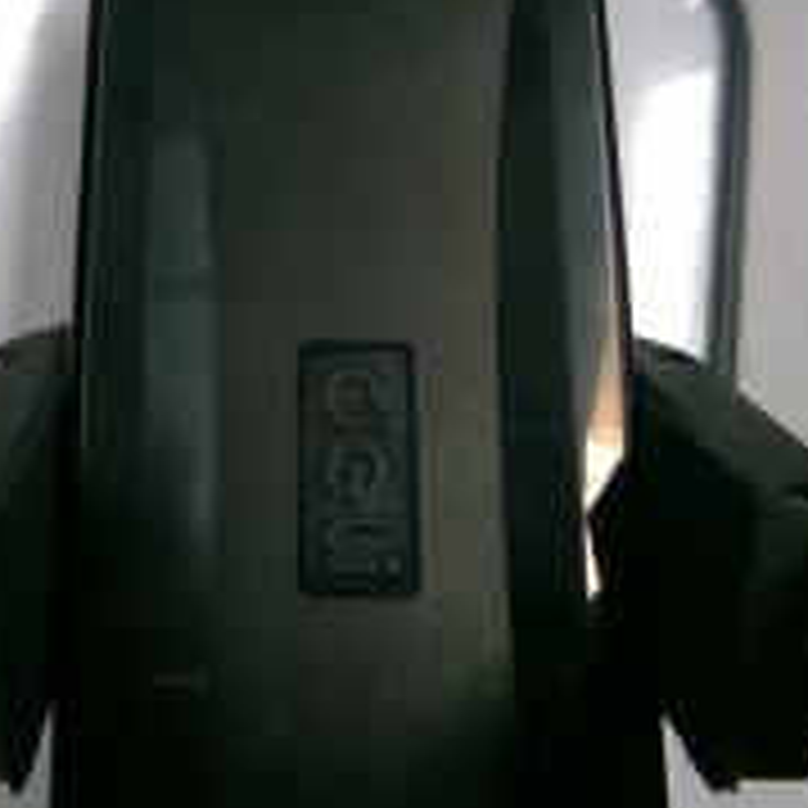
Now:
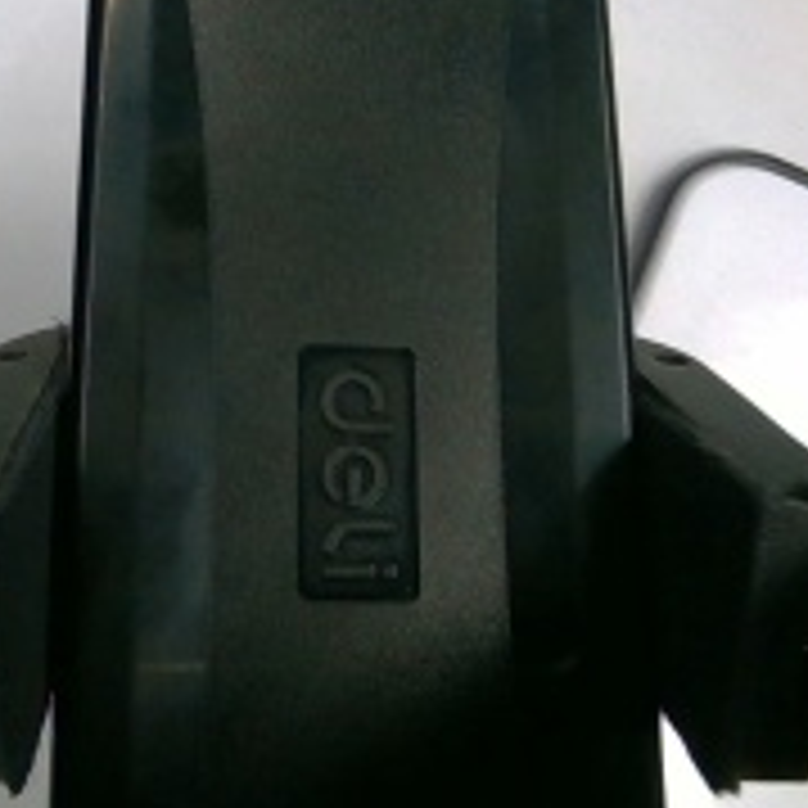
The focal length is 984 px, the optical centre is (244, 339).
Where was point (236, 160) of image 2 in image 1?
moved
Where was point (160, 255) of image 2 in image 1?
moved
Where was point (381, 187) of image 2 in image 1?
moved
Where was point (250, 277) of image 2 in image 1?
moved
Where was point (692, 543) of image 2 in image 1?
on the gripper
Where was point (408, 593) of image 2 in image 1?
moved
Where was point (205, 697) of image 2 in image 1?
moved
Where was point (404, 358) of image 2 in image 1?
moved
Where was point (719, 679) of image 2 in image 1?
on the gripper
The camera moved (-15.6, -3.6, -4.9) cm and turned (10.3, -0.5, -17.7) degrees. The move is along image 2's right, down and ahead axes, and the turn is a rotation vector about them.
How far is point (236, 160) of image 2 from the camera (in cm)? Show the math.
Match in image 1: it moved, so can't triangulate
Depth by eye ≈ 8.1 cm
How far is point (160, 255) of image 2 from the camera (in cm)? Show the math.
Match in image 1: it moved, so can't triangulate
Depth by eye ≈ 7.9 cm
